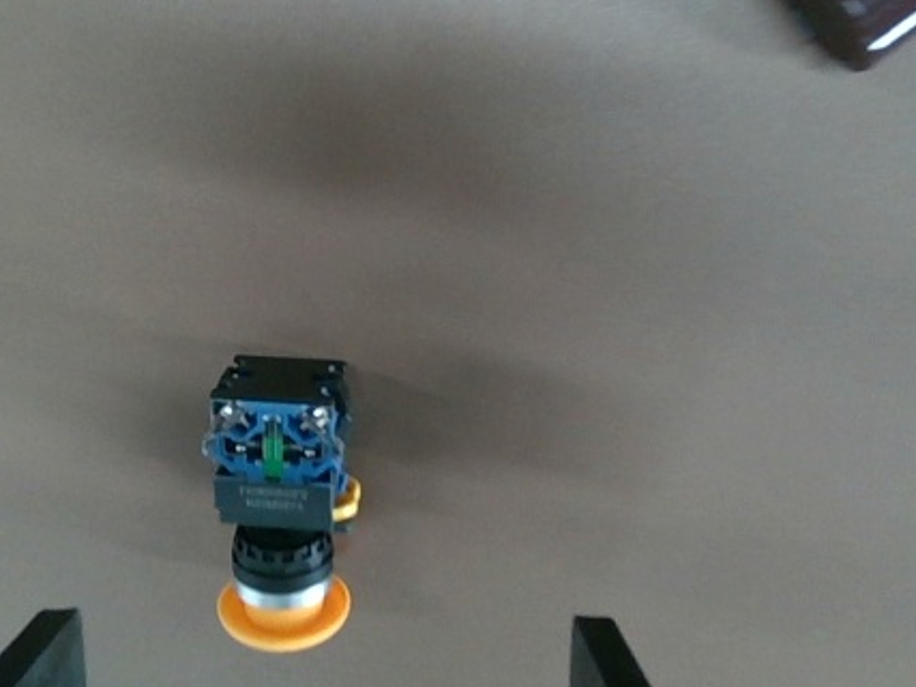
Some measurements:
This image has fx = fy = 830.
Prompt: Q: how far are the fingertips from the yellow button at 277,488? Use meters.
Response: 0.06

